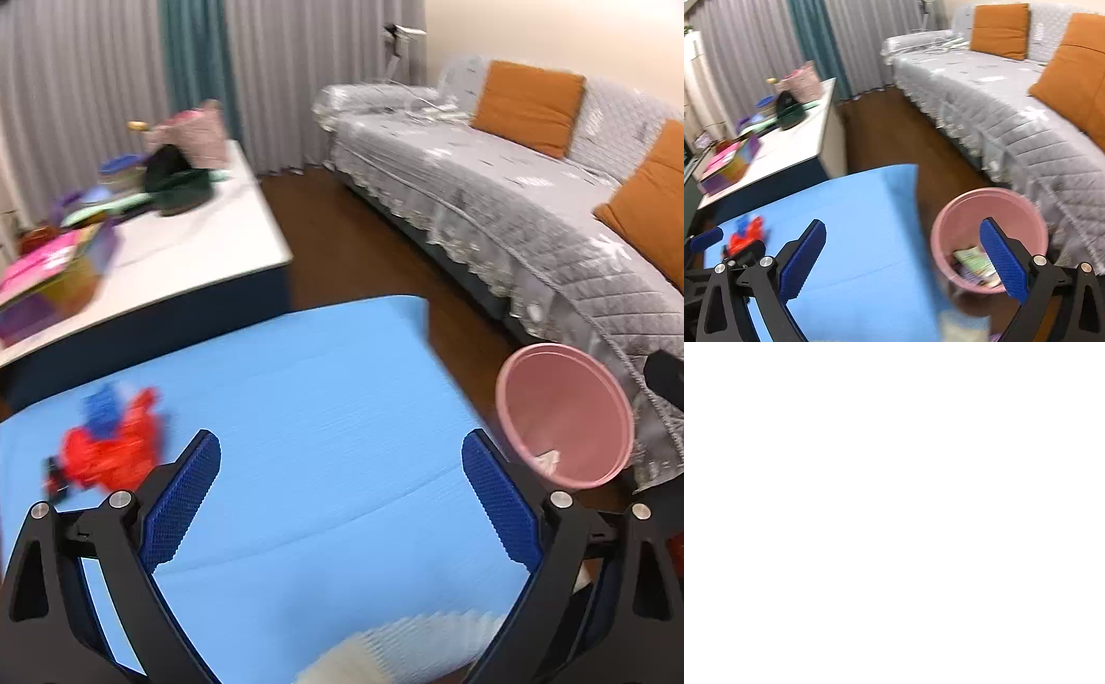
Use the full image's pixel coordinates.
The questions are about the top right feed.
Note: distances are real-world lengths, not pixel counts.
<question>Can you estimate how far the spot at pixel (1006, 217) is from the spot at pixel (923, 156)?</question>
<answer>642 millimetres.</answer>
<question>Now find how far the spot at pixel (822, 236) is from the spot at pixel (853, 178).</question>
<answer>407 millimetres.</answer>
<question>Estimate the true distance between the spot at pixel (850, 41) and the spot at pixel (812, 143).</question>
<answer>1829 millimetres.</answer>
